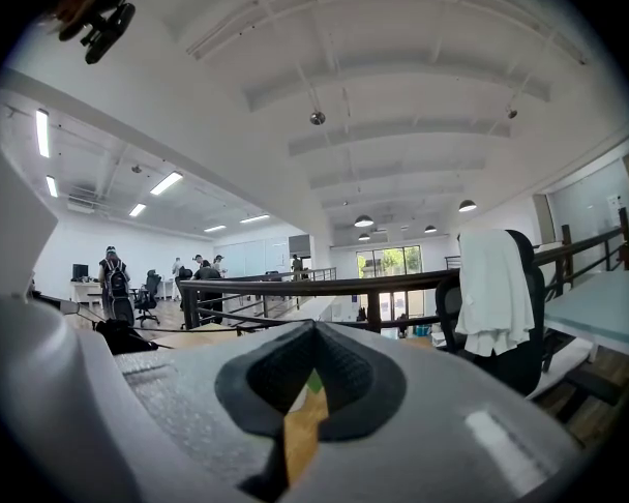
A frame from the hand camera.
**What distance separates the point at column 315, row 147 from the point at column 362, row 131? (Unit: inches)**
41.4 inches

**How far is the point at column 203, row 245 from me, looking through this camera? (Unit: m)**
5.083 meters

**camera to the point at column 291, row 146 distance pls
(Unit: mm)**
2994 millimeters

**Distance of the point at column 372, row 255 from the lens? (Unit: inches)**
234.2 inches

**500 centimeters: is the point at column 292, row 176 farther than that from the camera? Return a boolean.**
false

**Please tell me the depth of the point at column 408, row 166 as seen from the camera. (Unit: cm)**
348.8 centimeters

